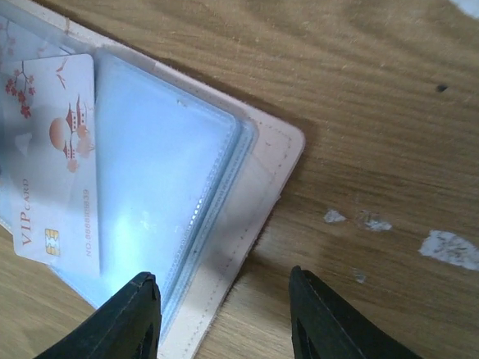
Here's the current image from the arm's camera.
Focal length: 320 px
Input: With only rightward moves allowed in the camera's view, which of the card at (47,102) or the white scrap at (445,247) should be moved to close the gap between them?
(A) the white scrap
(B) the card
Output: B
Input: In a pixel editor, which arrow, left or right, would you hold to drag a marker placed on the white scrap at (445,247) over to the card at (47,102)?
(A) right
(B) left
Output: B
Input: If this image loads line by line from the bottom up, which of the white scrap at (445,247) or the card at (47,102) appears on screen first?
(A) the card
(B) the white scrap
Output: B
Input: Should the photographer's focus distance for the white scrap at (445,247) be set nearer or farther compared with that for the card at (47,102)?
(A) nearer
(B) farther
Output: A
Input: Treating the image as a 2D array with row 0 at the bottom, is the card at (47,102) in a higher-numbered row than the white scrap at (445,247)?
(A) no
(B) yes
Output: B
